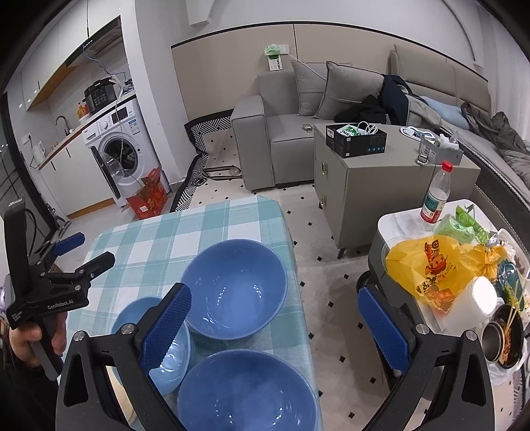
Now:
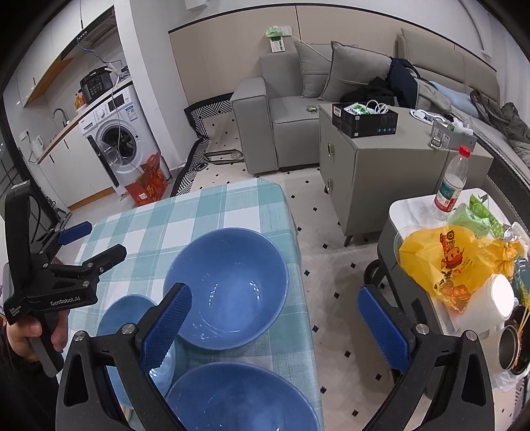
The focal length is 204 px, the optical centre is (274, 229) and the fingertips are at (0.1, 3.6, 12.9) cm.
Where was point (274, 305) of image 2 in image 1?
[274, 304]
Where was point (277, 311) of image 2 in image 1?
[277, 309]
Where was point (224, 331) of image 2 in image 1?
[230, 326]
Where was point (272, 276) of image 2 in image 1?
[273, 281]
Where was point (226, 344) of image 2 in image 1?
[232, 335]
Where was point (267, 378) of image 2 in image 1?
[271, 362]
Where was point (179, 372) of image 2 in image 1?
[191, 363]
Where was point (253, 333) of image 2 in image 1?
[256, 326]
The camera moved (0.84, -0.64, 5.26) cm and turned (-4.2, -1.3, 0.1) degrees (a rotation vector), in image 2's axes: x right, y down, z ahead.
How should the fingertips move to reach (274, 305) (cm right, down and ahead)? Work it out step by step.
Same point in image 1: (274, 304)
Lens distortion: small
Without the rotation = (274, 304) rotated by (4.2, 1.3, -0.1) degrees = (279, 287)
Disparity in y = 287 - 305 = -18 px
Pixels from centre = 287 - 229 = 58 px
Depth = (focal length × move down - pixels from centre × move ahead) / disparity = (204 × (-0.64) - 58 × 5.26) / (-18) = (-130.56 - 305.08) / (-18) = -435.64 / (-18) = 24.2 cm
Right of the camera ≈ 0.0 cm
Down from the camera ≈ 9.5 cm
From the fingertips = (right, down, depth) - fingertips = (0.0, 9.5, 24.2) - (0.1, 3.6, 12.9) = (-0.1, 5.9, 11.3) cm
Between the fingers? no
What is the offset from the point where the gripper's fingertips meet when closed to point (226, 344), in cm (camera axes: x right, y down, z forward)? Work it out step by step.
Same point in image 1: (232, 335)
Lens distortion: too large to triangulate
Depth ≈ 20.3 cm
Right of the camera ≈ -5.6 cm
Down from the camera ≈ 13.2 cm
From the fingertips = (right, down, depth) - fingertips = (-5.6, 13.2, 20.3) - (0.1, 3.6, 12.9) = (-5.7, 9.6, 7.4) cm
Between the fingers? no
